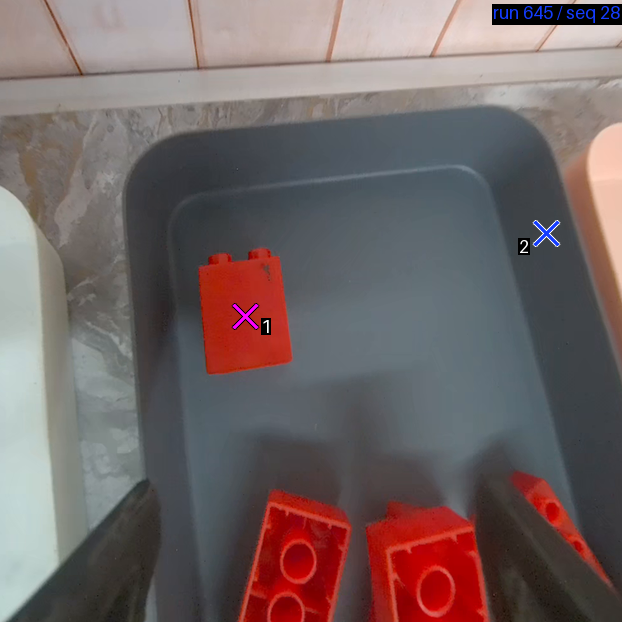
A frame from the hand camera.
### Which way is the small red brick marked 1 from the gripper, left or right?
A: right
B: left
B

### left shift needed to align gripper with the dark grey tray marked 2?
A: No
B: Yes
A

